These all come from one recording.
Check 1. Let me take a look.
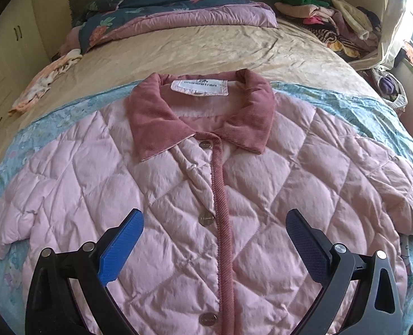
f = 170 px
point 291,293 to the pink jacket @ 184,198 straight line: 14 cm
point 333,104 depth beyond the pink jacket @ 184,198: 12 cm
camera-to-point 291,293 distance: 11 cm
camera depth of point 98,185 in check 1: 19 cm
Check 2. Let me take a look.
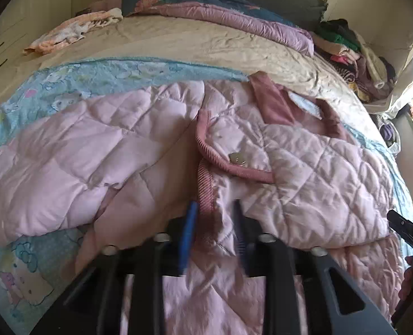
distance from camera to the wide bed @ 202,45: 43 cm
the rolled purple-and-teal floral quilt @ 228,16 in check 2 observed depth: 65 cm
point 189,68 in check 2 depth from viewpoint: 31 cm
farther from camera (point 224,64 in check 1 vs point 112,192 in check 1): point 224,64 in check 1
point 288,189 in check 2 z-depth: 15 cm
